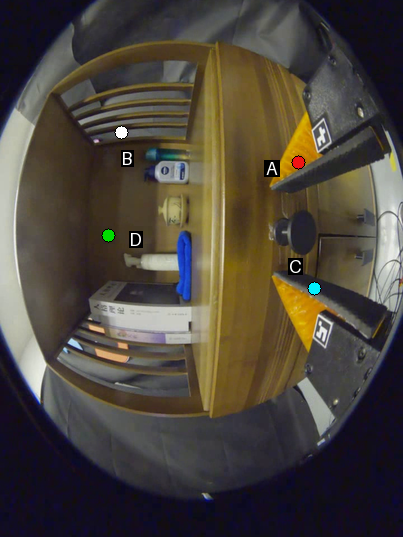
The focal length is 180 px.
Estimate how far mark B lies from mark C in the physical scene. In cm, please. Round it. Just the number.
58
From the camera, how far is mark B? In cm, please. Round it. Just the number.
36
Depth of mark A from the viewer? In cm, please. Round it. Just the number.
9
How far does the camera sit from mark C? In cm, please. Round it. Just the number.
9
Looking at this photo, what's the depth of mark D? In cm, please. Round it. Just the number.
47
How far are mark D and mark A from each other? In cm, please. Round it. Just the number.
54
